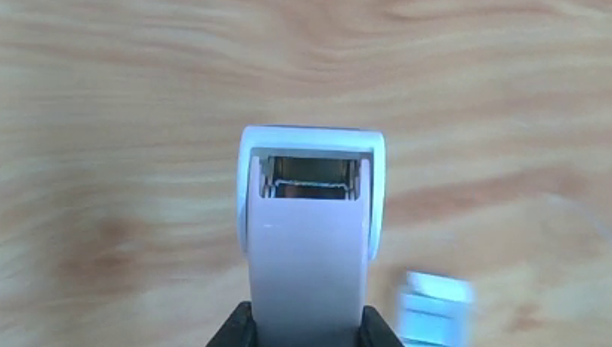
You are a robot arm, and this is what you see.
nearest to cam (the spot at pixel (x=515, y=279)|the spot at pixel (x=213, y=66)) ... spot at pixel (x=213, y=66)
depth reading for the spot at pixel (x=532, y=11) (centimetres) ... 34.0
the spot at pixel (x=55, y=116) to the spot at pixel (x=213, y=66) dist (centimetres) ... 6.4
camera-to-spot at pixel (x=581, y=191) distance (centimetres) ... 33.4
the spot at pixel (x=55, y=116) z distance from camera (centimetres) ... 23.6
